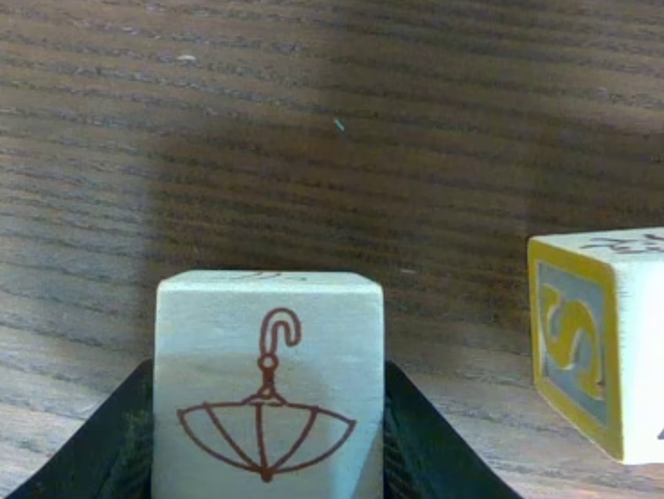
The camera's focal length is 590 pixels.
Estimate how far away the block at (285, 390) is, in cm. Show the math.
Physical size ≈ 2.9 cm
Edge pixels: (155, 389), (381, 392)
Size in the image = √((381 − 155)² + (392 − 389)²) = 226 px
Distance from the camera = focal length × physical size ÷ size in the image = 590 × 2.9 ÷ 226 = 7.6 cm
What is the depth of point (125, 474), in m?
0.07
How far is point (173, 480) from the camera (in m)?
0.07
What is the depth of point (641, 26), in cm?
10.9
